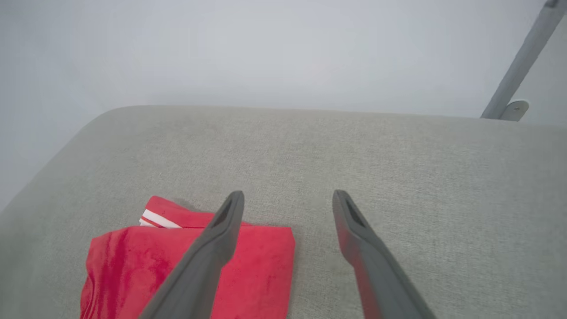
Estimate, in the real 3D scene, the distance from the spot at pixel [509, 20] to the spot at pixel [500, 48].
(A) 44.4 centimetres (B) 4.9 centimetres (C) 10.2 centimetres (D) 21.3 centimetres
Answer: (B)
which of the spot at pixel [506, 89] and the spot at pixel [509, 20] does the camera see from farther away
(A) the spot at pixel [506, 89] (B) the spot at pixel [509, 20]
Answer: (A)
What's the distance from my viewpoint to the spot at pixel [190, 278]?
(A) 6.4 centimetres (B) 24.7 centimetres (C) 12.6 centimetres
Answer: (A)
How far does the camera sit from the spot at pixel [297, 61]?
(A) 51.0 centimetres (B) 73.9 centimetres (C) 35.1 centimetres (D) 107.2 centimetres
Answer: (A)
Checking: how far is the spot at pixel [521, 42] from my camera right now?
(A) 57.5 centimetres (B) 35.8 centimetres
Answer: (B)
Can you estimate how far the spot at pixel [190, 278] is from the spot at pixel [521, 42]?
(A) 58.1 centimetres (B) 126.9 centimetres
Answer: (A)
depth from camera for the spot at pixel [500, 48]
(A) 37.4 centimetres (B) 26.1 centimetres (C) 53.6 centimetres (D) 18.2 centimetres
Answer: (A)
